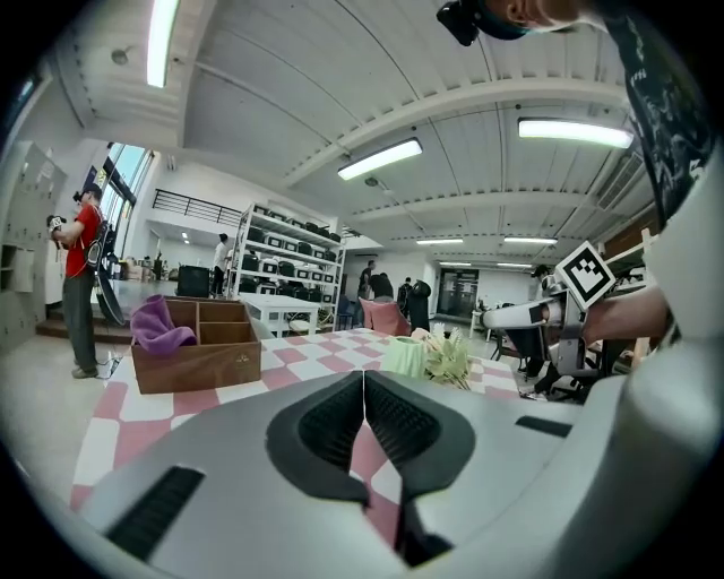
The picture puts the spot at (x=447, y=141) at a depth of 1.6 metres.
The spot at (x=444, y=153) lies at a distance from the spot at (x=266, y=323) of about 2.8 metres.
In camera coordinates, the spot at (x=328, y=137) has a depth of 1.8 metres.
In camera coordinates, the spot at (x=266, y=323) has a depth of 1.2 metres.
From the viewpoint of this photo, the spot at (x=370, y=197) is 3.3 metres away.
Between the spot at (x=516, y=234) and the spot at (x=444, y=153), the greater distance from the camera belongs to the spot at (x=516, y=234).
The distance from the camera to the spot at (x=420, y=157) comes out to 2.0 metres.
